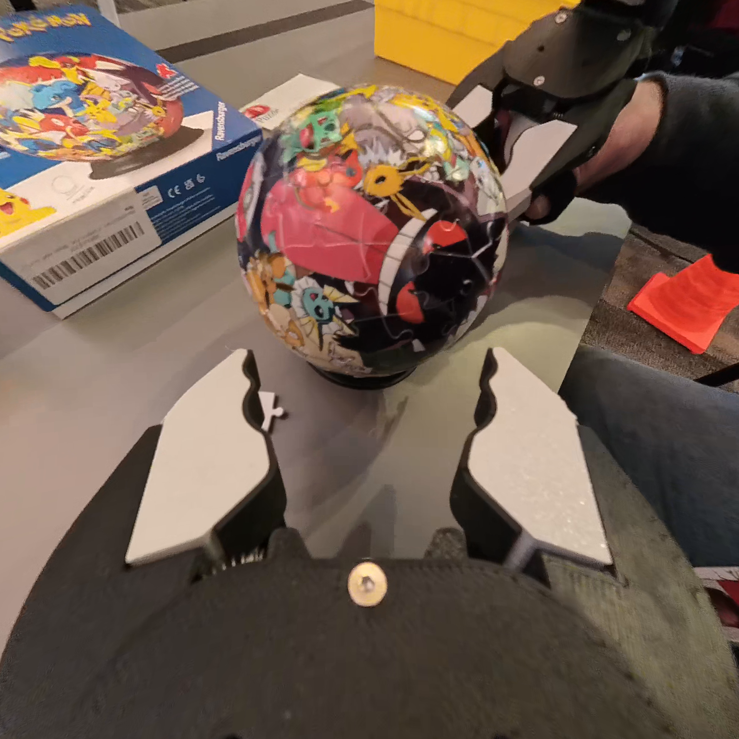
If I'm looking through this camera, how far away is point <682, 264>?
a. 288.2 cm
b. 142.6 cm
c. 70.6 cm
b
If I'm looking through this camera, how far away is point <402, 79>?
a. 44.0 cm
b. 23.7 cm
a
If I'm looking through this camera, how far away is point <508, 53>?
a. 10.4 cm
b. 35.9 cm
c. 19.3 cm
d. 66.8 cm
c
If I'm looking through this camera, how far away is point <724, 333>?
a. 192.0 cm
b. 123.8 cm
b
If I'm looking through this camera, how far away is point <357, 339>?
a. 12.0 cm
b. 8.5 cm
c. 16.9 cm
a
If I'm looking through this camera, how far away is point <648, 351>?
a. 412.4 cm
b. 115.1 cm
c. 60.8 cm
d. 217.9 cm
b
